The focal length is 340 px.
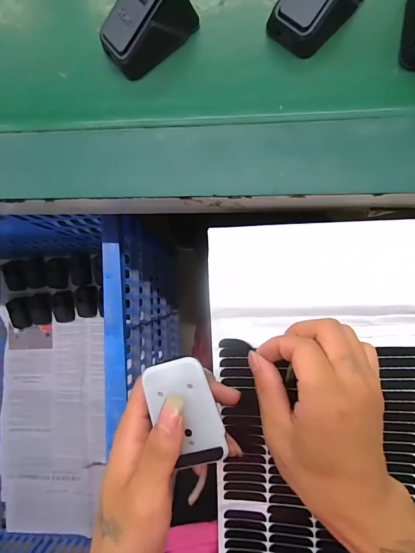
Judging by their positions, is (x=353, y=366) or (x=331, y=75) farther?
(x=331, y=75)

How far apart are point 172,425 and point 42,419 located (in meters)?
0.696

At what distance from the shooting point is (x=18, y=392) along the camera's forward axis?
73.3cm

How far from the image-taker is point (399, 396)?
275mm

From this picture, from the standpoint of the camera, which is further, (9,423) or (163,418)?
(9,423)

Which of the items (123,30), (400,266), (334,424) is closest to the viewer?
(334,424)

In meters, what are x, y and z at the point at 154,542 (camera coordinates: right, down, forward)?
(-0.032, 0.160, 0.201)

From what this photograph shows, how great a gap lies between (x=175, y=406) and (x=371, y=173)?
8.14 inches

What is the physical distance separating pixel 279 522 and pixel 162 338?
13.95 inches

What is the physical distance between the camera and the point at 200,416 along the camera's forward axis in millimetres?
220

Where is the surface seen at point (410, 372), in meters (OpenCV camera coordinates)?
(0.159, 0.075, 0.273)

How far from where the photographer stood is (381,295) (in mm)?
261

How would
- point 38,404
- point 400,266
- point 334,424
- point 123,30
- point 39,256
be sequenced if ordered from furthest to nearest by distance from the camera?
point 38,404, point 39,256, point 400,266, point 123,30, point 334,424

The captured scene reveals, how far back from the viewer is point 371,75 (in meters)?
0.242

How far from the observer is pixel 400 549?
0.692 feet

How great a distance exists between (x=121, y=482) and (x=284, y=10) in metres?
0.326

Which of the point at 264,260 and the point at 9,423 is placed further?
the point at 9,423

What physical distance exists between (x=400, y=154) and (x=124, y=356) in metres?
0.288

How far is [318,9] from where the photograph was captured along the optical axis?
0.223 metres

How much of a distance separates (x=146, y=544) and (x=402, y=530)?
0.521 ft

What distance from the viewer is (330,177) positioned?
24.1cm

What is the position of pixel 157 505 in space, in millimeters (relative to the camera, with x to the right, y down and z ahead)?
(-30, 137, 200)

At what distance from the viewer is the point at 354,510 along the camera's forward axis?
207mm
